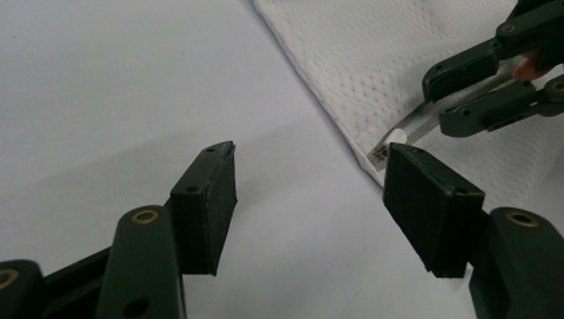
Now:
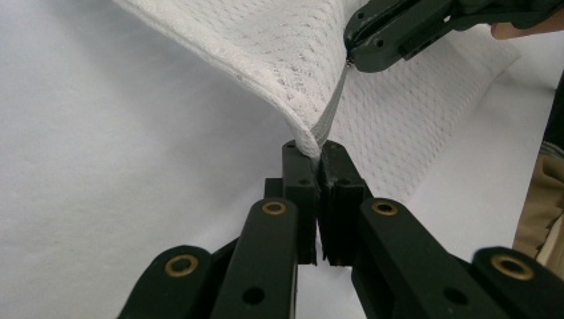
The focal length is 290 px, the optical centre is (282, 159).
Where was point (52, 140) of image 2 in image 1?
[230, 115]
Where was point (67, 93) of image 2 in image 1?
[241, 87]
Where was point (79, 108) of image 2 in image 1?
[247, 97]
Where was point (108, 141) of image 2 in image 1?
[262, 123]
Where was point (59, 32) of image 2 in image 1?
[241, 47]
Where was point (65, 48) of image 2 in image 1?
[243, 57]
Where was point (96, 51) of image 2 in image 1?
[261, 61]
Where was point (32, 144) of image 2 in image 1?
[219, 115]
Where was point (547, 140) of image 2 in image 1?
out of view
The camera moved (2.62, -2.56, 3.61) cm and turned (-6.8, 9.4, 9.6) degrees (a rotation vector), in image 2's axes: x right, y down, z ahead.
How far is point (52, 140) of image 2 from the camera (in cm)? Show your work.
Same point in image 1: (230, 115)
Lens distortion: small
Without the rotation = (230, 115) rotated by (6.8, -9.4, -9.6) degrees = (167, 90)
Shift in x = 167 - 52 = 115 px
Pixels from centre = 167 - 282 = -115 px
Depth = (focal length * move right - pixels from centre * move ahead) / shift = (290 * 2.62 - (-115) * 3.61) / 115 = (759.8 - (-415.15)) / 115 = 1174.95 / 115 = 10.2 cm
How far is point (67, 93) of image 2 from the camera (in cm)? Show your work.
Same point in image 1: (241, 87)
Lens distortion: small
Without the rotation = (241, 87) rotated by (6.8, -9.4, -9.6) degrees = (173, 58)
Shift in x = 173 - 67 = 106 px
Pixels from centre = 173 - 282 = -109 px
Depth = (focal length * move right - pixels from centre * move ahead) / shift = (290 * 2.62 - (-109) * 3.61) / 106 = (759.8 - (-393.49)) / 106 = 1153.29 / 106 = 10.9 cm
